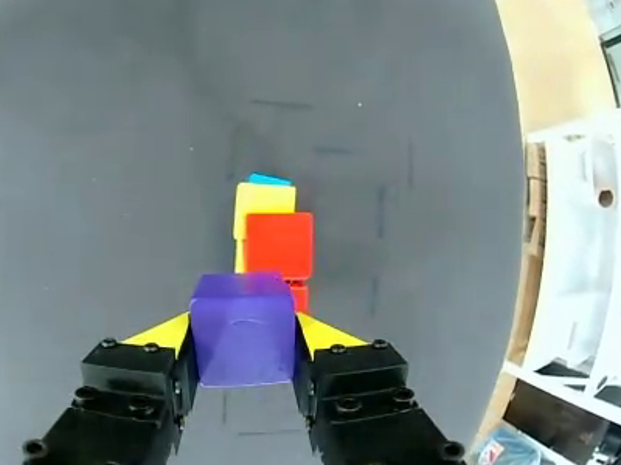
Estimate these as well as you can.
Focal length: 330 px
(1) Need to know the nearer one: the purple cube at <242, 321> or the spot at pixel <48, 2>.
a: the spot at pixel <48, 2> b: the purple cube at <242, 321>
Solution: b
(2) Tell me how far into the scene the spot at pixel <342, 293> sits, measured from the camera.
a: 13.2 cm b: 28.1 cm c: 6.2 cm
Solution: b
(3) Looking at this photo, what's the depth of the spot at pixel <474, 335>?
a: 55.2 cm b: 32.9 cm c: 92.8 cm d: 19.6 cm
Solution: b
(4) Would you say the spot at pixel <378, 151> sits under 20 cm away from the camera?
a: No b: Yes
Solution: a
(5) Which of the two, the spot at pixel <534, 163> or the spot at pixel <59, 241>, is further from the camera?
a: the spot at pixel <534, 163> b: the spot at pixel <59, 241>
Solution: a
